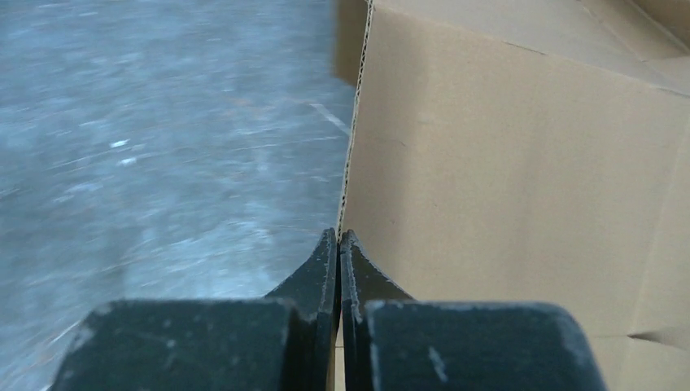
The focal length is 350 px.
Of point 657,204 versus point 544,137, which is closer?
point 544,137

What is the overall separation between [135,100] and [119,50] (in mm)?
71

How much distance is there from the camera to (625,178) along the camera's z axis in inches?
9.50

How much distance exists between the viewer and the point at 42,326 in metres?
0.329

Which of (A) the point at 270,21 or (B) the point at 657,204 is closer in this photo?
(B) the point at 657,204

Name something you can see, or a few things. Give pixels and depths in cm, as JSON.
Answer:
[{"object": "paper box", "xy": [504, 147], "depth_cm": 22.3}]

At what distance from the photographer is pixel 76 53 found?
40.3 cm

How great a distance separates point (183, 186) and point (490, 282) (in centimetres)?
29.7

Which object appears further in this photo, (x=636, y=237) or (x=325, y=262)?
(x=636, y=237)

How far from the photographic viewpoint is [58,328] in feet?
1.075

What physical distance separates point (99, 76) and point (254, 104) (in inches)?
7.25

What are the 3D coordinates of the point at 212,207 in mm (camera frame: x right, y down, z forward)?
(-130, 11, 351)

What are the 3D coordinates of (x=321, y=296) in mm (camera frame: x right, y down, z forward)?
(-5, 23, 80)

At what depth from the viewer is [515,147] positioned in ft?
0.735

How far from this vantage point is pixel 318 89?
1.243 feet

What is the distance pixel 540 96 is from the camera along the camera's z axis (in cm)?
22.4

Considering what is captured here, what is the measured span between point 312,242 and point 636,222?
0.842 ft

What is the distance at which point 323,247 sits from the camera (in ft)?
0.387
